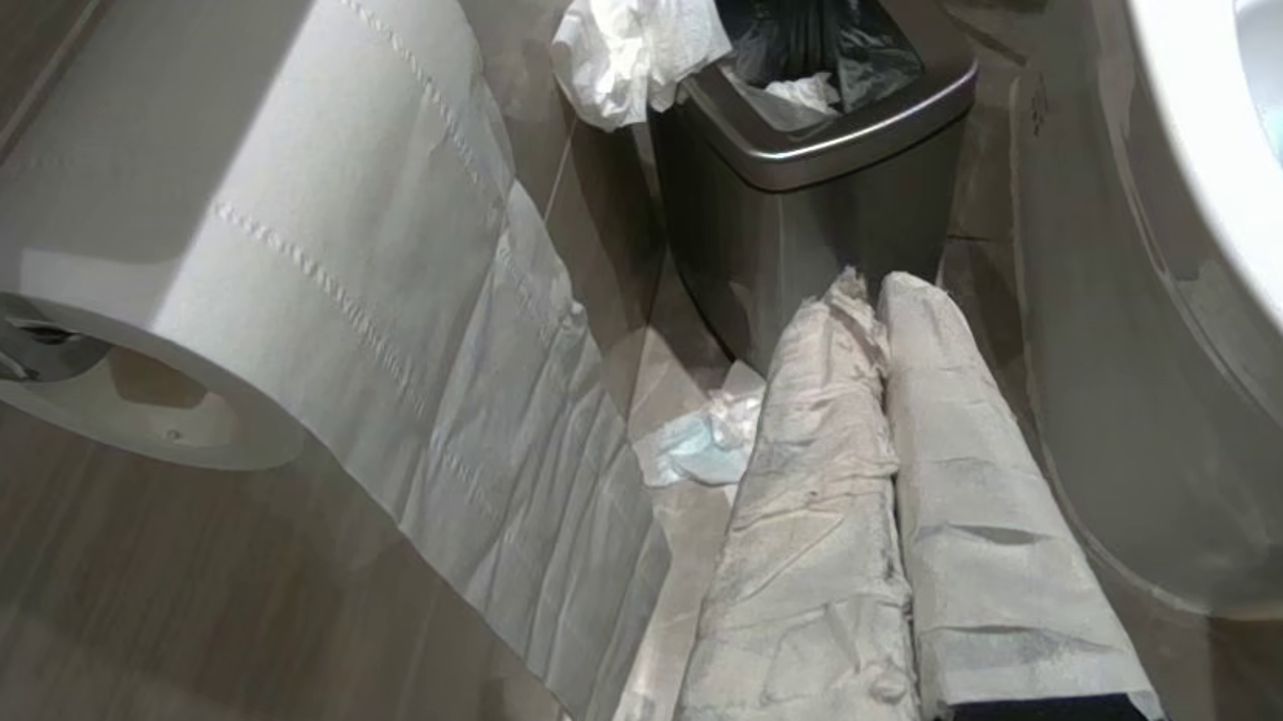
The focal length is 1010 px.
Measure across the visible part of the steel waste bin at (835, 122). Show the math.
Real size: about 21.5 cm
Edge pixels: (653, 150), (975, 101)
Apparent size = sqrt((975 - 653)^2 + (150 - 101)^2) = 326 px
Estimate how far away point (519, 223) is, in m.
0.259
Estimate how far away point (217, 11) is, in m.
0.177
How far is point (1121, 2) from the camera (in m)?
0.494
